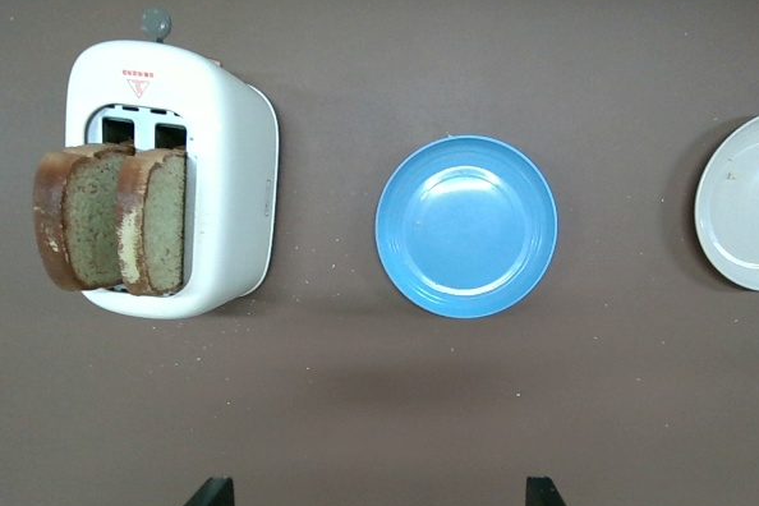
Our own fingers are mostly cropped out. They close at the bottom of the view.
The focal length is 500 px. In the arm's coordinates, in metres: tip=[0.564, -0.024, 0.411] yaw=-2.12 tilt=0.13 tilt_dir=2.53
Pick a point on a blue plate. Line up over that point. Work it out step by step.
Blue plate: at (467, 208)
Where the gripper would land: (406, 277)
Error right in the picture ≈ 0.069 m
Error up in the picture ≈ 0.075 m
Picture right, in the arm's axes = (cos(yaw), sin(yaw)) = (cos(-2.12), sin(-2.12)) = (-0.522, -0.853)
Picture up, in the arm's axes = (-sin(yaw), cos(yaw)) = (0.853, -0.522)
Move = error right × picture right + error up × picture up = 0.069 × (-0.522, -0.853) + 0.075 × (0.853, -0.522) = (0.028, -0.098) m
Target = tip + move = (0.564, -0.024) + (0.028, -0.098) = (0.592, -0.122) m
Distance to move = √(0.028² + (-0.098)²) = 0.102 m
Lined up before the move (within 0.02 m)? 0.102 ≥ 0.02, so no
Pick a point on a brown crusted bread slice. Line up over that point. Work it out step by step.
Brown crusted bread slice: at (74, 180)
Where the gripper would land: (406, 277)
Error right in the picture ≈ -0.218 m
Error up in the picture ≈ 0.109 m
Picture right, in the arm's axes = (cos(yaw), sin(yaw)) = (cos(-2.12), sin(-2.12)) = (-0.522, -0.853)
Picture up, in the arm's axes = (-sin(yaw), cos(yaw)) = (0.853, -0.522)
Move = error right × picture right + error up × picture up = -0.218 × (-0.522, -0.853) + 0.109 × (0.853, -0.522) = (0.207, 0.129) m
Target = tip + move = (0.564, -0.024) + (0.207, 0.129) = (0.771, 0.105) m
Distance to move = √(0.207² + 0.129²) = 0.244 m
Lined up before the move (within 0.02 m)? 0.244 ≥ 0.02, so no
